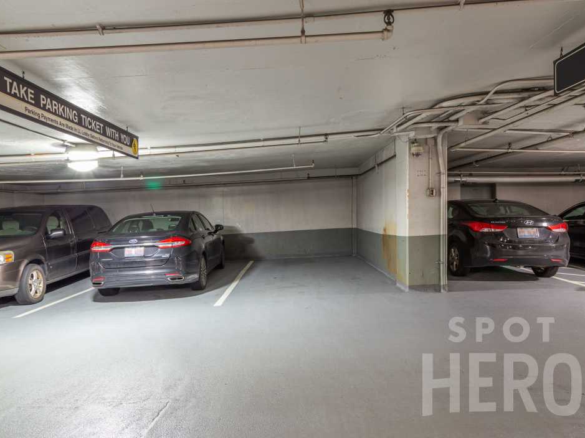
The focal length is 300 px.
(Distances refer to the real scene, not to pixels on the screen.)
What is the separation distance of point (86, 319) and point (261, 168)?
21.5 feet

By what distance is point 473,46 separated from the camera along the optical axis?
9.70ft

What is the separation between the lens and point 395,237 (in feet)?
20.4

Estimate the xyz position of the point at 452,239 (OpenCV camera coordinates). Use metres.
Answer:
(3.47, 0.45, 6.57)

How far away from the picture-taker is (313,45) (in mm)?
2858

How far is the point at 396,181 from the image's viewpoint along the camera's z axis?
6261mm

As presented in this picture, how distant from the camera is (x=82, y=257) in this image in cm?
705

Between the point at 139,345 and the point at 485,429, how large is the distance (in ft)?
11.4

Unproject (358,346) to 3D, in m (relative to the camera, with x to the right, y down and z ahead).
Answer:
(0.73, 1.41, 3.37)

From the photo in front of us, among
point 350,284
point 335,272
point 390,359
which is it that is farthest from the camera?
point 335,272

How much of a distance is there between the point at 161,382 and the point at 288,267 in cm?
575

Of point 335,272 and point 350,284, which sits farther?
point 335,272

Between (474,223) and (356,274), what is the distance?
8.94 ft

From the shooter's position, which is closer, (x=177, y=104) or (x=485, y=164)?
(x=177, y=104)

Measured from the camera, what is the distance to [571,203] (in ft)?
34.9

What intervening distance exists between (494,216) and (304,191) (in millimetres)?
5816

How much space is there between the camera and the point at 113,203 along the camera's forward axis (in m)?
10.9

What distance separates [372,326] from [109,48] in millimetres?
4084

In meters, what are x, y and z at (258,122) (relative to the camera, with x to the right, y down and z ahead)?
(-0.57, -1.64, 5.20)

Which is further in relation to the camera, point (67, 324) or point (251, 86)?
point (67, 324)

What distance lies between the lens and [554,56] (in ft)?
10.4

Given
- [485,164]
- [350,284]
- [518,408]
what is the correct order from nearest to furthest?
[518,408] → [350,284] → [485,164]

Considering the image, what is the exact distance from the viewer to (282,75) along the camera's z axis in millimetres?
3458
